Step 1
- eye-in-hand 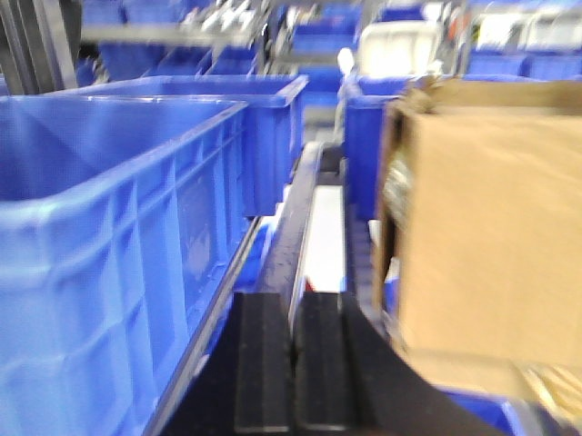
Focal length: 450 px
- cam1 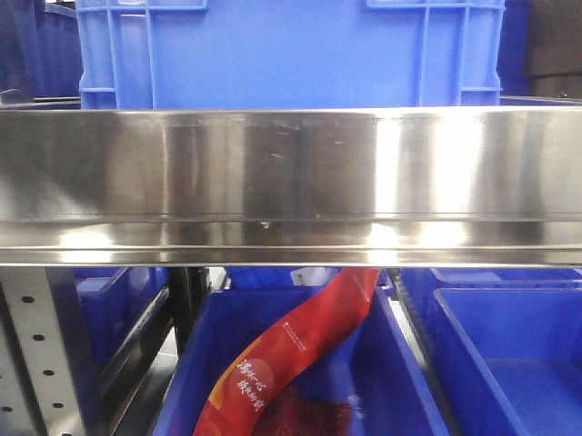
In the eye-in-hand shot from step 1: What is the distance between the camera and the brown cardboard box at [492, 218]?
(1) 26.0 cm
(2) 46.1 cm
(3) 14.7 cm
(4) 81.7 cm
1
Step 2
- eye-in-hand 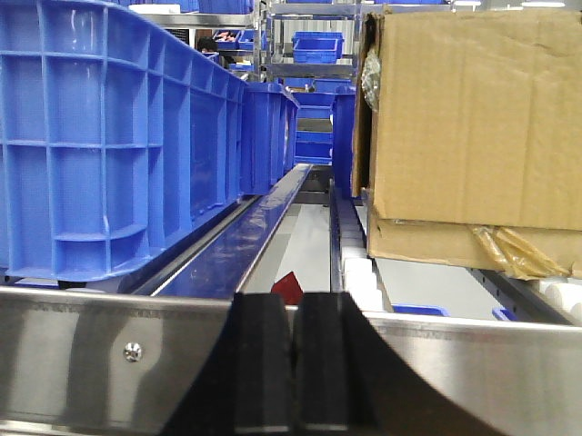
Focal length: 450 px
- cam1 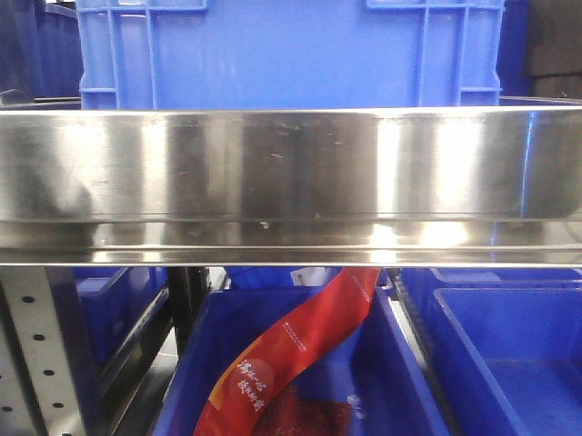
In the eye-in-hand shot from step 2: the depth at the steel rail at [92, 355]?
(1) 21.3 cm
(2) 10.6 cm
1
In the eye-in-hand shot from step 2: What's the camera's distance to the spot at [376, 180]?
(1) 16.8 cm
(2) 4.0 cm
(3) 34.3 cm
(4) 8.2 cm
3
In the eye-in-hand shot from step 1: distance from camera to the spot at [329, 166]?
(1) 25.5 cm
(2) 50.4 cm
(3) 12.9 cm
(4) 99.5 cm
4
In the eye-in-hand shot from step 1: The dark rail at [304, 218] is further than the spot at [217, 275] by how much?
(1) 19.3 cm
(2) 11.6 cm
2
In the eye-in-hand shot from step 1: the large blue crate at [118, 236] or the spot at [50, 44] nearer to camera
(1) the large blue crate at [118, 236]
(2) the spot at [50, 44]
1
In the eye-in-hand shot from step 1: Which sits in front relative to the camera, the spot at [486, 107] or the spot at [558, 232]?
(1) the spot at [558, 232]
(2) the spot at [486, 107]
1
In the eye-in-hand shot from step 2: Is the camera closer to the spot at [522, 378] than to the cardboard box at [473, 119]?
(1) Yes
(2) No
1
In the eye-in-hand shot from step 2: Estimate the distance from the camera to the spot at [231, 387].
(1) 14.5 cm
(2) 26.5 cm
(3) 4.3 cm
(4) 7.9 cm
4
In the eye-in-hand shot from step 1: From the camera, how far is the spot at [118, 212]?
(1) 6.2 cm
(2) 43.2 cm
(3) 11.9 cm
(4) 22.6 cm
4
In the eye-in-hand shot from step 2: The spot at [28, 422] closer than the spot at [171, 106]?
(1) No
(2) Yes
2
